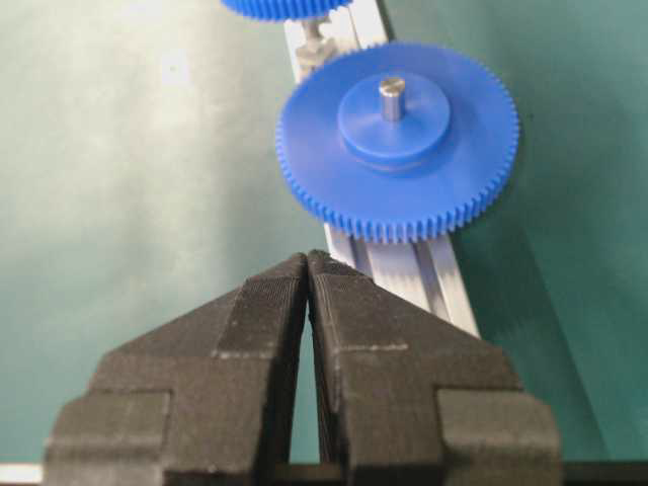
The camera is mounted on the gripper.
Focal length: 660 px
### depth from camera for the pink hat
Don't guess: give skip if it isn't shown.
skip

### Check: the grey pin nearer than 68 centimetres to camera? Don't guess: give skip if it isn't shown.
Yes.

